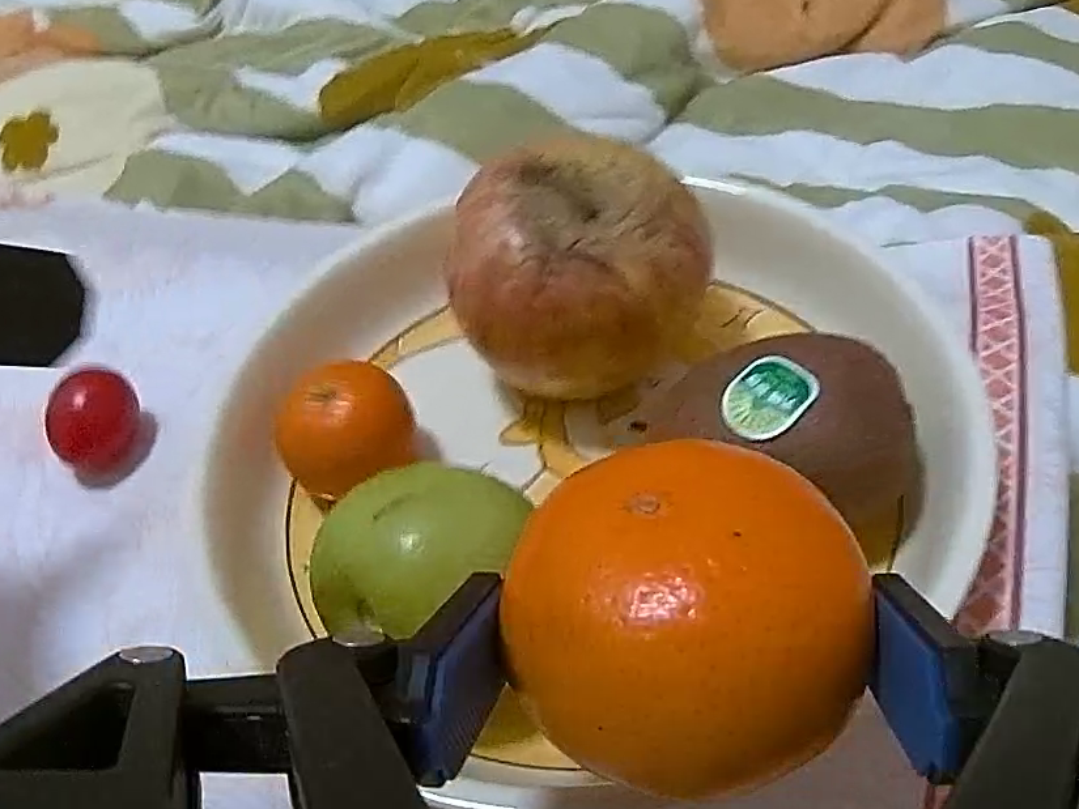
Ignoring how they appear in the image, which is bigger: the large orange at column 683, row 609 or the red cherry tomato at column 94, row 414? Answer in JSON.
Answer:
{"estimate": "large orange"}
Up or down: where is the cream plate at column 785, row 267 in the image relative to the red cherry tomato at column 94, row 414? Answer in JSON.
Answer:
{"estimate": "up"}
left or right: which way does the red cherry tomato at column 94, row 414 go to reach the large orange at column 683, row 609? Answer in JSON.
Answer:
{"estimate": "right"}
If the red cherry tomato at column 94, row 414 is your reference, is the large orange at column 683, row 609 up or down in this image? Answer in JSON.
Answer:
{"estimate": "down"}
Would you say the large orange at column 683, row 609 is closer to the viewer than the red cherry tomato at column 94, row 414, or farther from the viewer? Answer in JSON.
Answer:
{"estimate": "closer"}
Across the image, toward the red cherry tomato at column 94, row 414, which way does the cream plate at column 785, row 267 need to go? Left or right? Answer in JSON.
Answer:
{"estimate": "left"}
